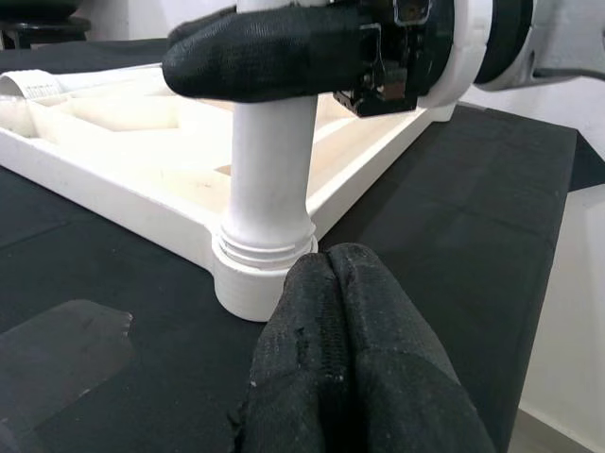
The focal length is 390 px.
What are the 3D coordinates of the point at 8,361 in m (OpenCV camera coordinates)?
(-0.125, 0.057, 0.158)

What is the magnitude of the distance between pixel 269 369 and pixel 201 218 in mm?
148

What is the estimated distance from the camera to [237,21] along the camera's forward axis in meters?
0.109

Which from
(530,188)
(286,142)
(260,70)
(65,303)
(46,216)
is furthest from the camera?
(530,188)

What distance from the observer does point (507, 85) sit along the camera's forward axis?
14.9cm

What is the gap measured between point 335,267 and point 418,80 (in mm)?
81

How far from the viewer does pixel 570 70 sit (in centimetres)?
13.9

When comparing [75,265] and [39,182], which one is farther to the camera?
[39,182]

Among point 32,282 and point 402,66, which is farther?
point 32,282

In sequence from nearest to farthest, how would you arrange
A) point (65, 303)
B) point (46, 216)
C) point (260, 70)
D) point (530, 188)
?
point (260, 70)
point (65, 303)
point (46, 216)
point (530, 188)

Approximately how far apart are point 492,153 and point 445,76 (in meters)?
0.365

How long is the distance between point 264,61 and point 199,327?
12.7 cm

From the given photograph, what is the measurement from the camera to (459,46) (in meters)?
0.123

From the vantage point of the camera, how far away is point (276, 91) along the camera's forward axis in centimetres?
11.9

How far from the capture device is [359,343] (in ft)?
0.205

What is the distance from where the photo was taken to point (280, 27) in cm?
11.0

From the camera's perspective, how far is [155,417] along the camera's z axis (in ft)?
0.474

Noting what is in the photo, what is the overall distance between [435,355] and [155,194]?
18.6cm

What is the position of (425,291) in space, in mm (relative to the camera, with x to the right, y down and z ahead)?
(71, 40, 229)

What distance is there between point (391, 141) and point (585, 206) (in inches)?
19.31

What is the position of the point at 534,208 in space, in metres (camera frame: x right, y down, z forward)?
(0.203, -0.015, 0.340)

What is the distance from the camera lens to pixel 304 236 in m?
0.177

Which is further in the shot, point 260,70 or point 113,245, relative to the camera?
point 113,245
